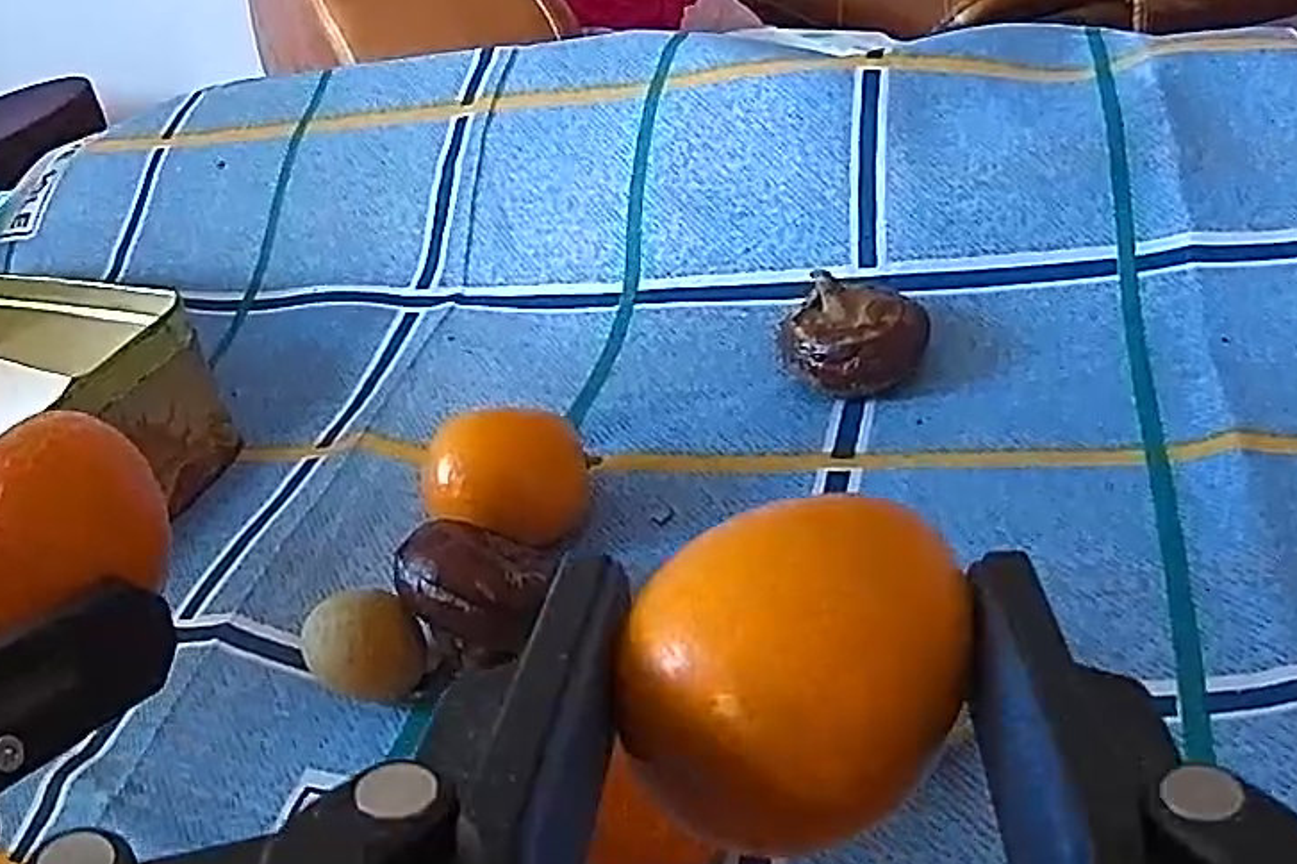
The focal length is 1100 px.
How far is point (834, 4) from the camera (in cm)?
225.4
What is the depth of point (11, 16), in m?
1.95
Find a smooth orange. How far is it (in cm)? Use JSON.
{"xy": [502, 468], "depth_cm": 24.5}
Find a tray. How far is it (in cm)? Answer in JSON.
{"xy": [125, 354], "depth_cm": 26.3}
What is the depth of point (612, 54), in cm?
39.7
